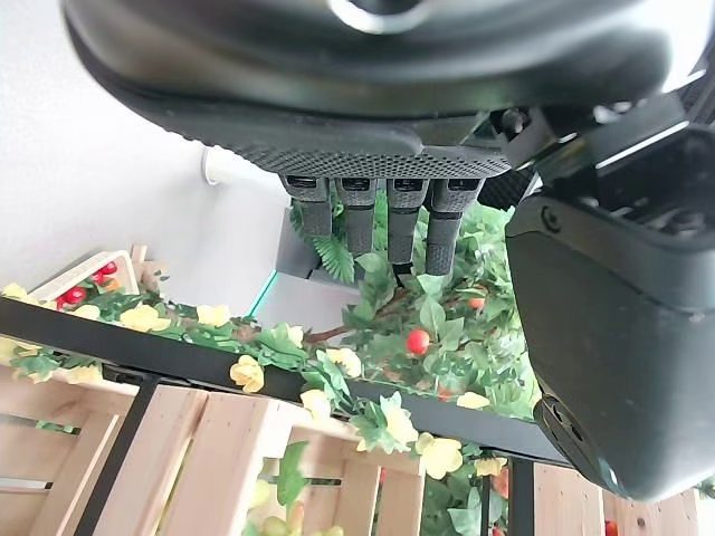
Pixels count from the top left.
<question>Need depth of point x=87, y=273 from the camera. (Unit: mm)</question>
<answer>The depth is 1088 millimetres.</answer>
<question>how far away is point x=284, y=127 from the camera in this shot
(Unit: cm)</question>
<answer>5.7 centimetres, roughly.</answer>
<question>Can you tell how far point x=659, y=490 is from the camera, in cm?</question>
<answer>Maybe 7.4 centimetres.</answer>
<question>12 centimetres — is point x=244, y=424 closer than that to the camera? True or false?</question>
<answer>False.</answer>
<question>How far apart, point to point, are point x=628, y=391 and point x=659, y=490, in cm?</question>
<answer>Estimated: 3.0 centimetres.</answer>
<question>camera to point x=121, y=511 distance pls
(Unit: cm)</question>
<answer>The camera is 23.0 centimetres from point x=121, y=511.</answer>
